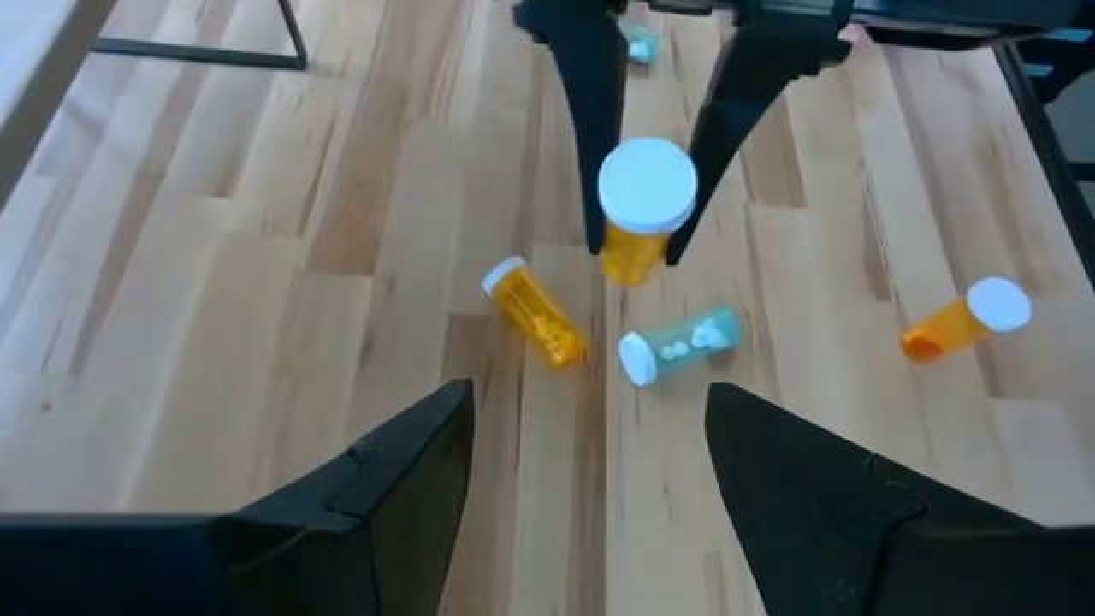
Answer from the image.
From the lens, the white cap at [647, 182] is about 15 cm away.
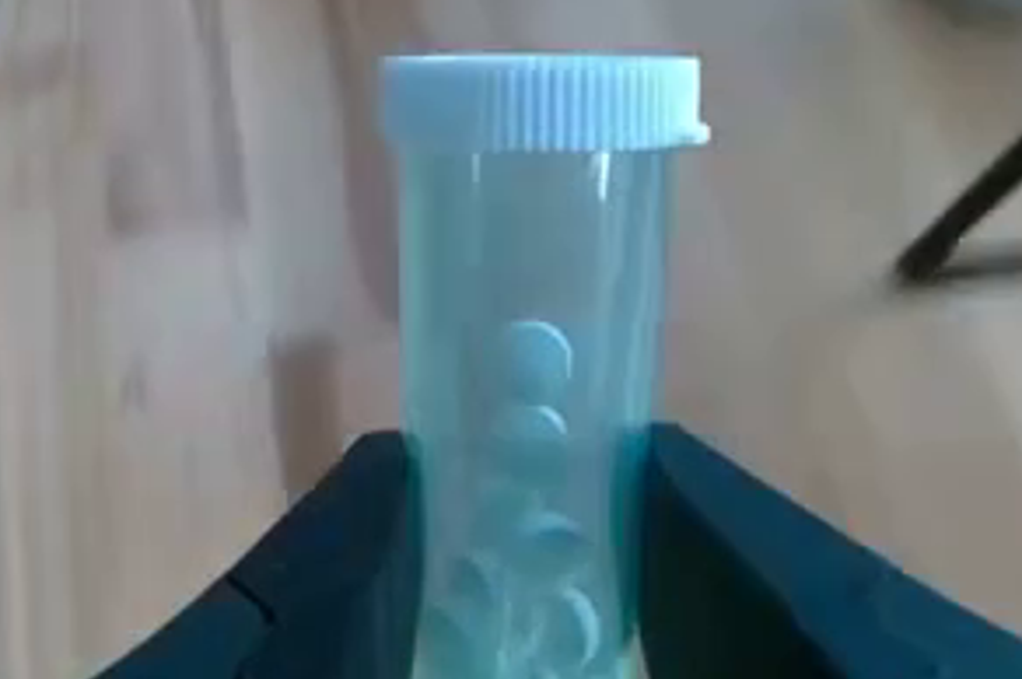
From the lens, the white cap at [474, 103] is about 9 cm away.
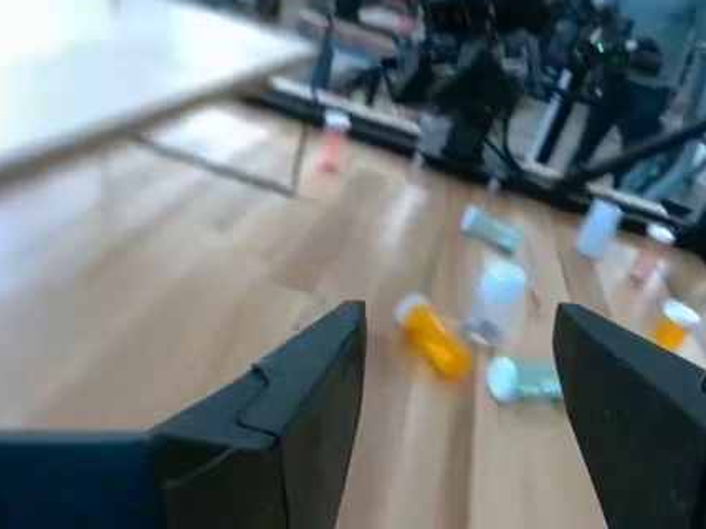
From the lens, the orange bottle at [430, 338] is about 38 cm away.
